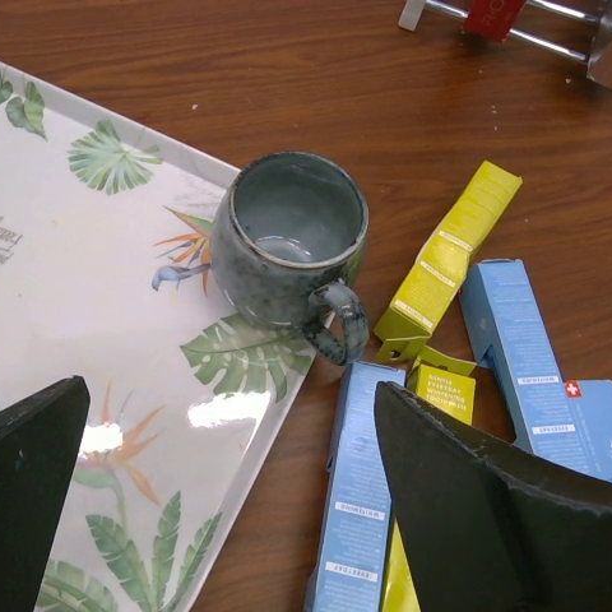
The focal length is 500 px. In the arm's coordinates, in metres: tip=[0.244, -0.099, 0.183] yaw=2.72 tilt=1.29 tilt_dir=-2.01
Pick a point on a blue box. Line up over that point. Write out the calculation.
Blue box: at (584, 434)
Going straight down, the gripper lands at: (227, 471)
Gap right in the image ~ 0.213 m
Gap up in the image ~ 0.018 m
Image right, in the arm's axes = (cos(yaw), sin(yaw)) = (cos(2.72), sin(2.72)) = (-0.912, 0.409)
Image up, in the arm's axes = (-sin(yaw), cos(yaw)) = (-0.409, -0.912)
Move = gap right * image right + gap up * image up = 0.213 * (-0.912, 0.409) + 0.018 * (-0.409, -0.912) = (-0.202, 0.071) m
Target = tip + move = (0.244, -0.099) + (-0.202, 0.071) = (0.042, -0.028) m
Length of the move = sqrt((-0.202)**2 + 0.071**2) = 0.214 m
Lined up before moving (within 0.02 m)? 0.214 >= 0.02, so no
